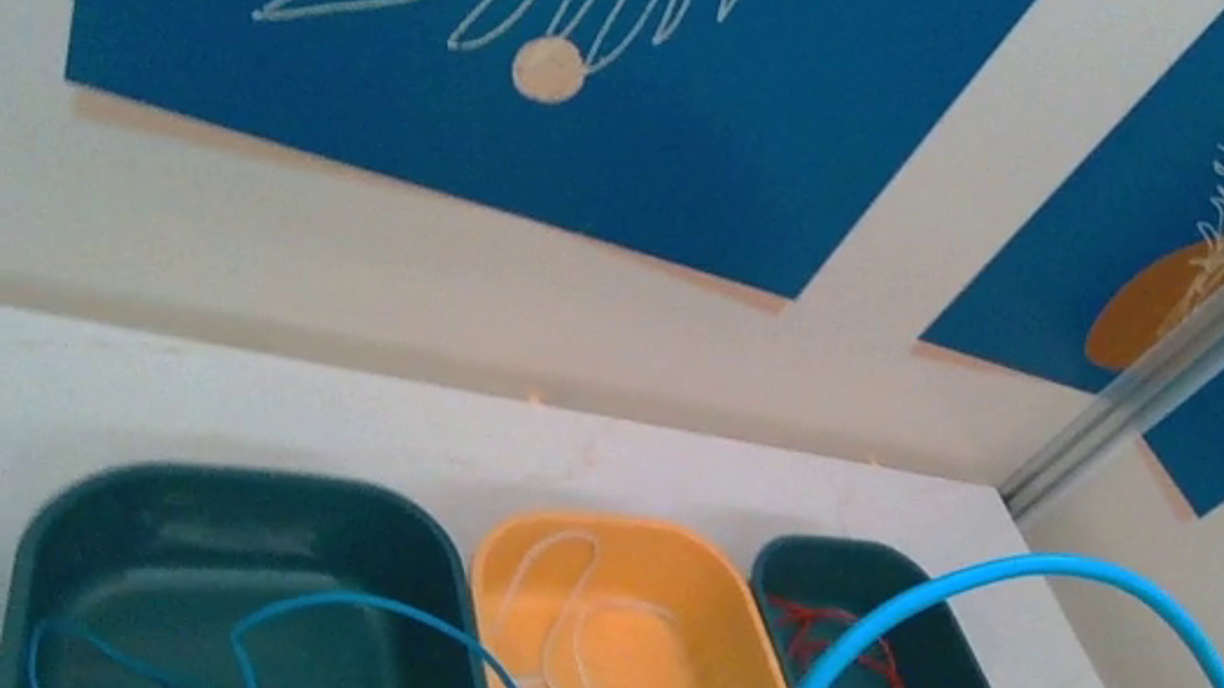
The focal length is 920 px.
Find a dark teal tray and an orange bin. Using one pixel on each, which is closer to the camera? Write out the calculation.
Dark teal tray: pixel (152, 553), depth ≈ 39.3 cm
Orange bin: pixel (623, 626), depth ≈ 53.2 cm
Compare the depths: 39.3 < 53.2
Closer: dark teal tray
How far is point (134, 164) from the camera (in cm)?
42.7
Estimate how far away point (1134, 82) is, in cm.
57.5
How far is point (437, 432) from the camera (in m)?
0.55
